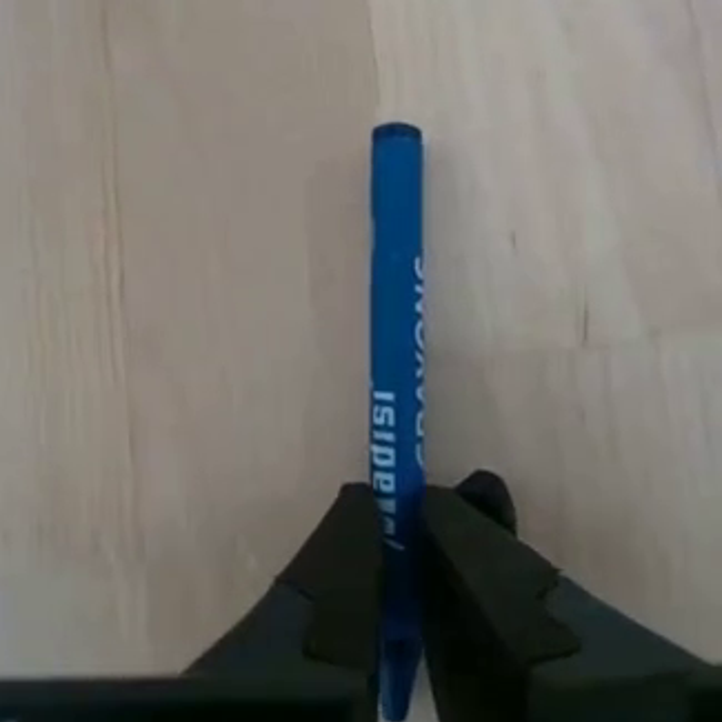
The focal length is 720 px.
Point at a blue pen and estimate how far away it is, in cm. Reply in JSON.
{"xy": [398, 336], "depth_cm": 9.5}
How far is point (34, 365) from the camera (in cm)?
11.3
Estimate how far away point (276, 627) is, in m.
0.063
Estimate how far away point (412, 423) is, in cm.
9.5
